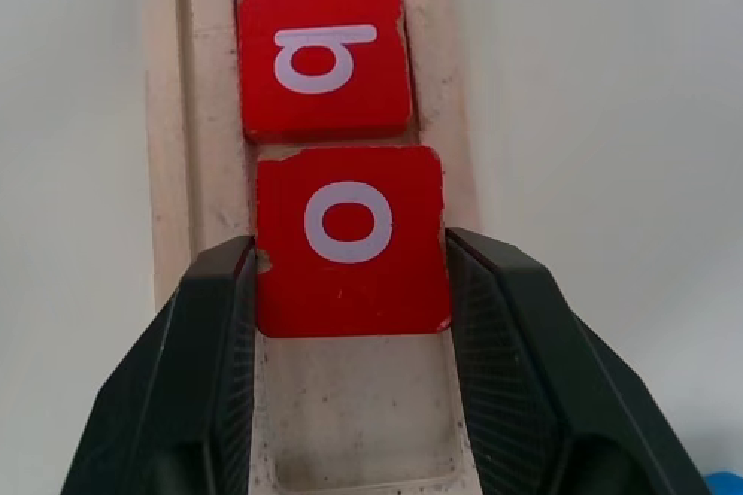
**Tell me if the red tile at pixel x=348, y=216 would slide into a 5 cm opening without touching the sides.**
yes

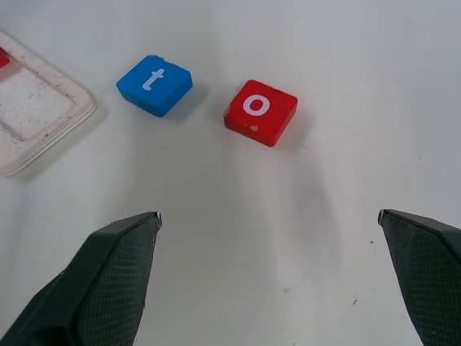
**Tell me if the blue tile at pixel x=156, y=83 would slide into a 2 cm opening without touching the sides.**
no

